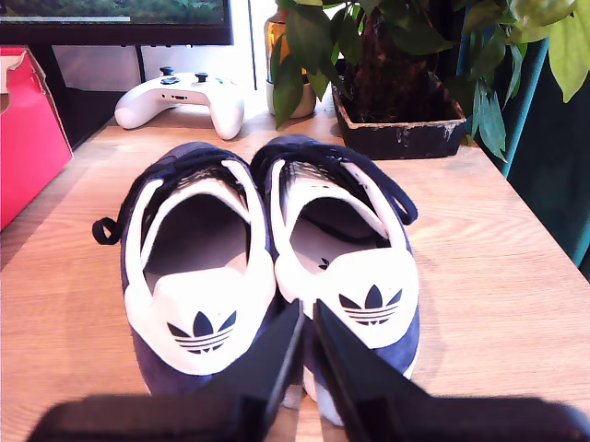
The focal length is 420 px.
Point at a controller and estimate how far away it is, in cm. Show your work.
Location: (185, 97)
Edge pixels: (123, 95), (244, 108)
Size in the image = √((244 − 123)² + (108 − 95)²) = 122 px
True size ≈ 14.9 cm
Distance from the camera = focal length × true size ÷ size in the image = 420 × 14.9 ÷ 122 = 51.3 cm
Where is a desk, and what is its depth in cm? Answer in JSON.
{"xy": [498, 277], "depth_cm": 31.0}
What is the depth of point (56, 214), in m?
0.378
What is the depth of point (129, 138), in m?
0.500
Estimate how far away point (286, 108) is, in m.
0.508
